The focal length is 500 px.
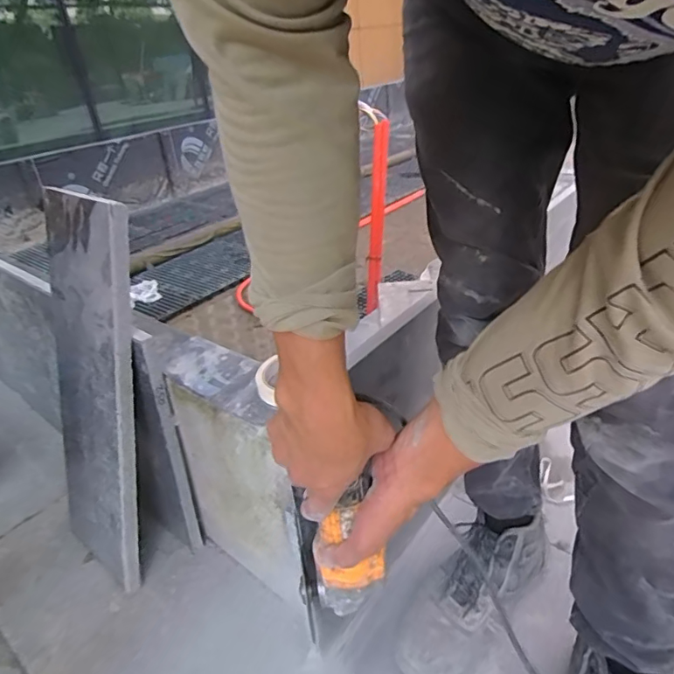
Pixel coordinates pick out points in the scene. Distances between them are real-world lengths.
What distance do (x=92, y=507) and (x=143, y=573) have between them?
0.13m

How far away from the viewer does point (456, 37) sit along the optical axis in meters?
0.45

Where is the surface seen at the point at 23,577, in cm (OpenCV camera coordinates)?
(-51.9, 39.6, 83.7)

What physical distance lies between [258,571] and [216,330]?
4.356 ft

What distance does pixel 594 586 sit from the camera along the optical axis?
509mm

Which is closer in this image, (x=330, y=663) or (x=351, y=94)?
(x=351, y=94)

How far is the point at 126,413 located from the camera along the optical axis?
0.68m

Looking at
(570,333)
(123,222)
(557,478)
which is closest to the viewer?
(570,333)

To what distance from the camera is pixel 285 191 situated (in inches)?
11.40

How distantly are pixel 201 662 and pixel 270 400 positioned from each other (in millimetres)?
393

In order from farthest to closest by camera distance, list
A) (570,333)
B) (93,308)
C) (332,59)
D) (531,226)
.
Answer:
(93,308)
(531,226)
(570,333)
(332,59)

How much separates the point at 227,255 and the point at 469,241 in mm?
2279

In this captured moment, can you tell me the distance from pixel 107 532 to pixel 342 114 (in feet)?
2.46

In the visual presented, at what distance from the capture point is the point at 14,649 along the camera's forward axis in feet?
2.42

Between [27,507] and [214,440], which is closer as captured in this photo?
[214,440]

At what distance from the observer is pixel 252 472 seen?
0.63 metres

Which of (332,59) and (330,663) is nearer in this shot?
(332,59)

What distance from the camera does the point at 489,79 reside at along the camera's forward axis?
0.45m

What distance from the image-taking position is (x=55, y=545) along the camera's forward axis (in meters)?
0.88

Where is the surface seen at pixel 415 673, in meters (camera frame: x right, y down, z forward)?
(0.096, 0.409, 0.628)

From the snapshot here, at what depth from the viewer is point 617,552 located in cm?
45.2

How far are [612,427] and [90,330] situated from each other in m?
0.63

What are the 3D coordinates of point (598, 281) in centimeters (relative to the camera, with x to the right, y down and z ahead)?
(14.9, -3.2, 28.5)
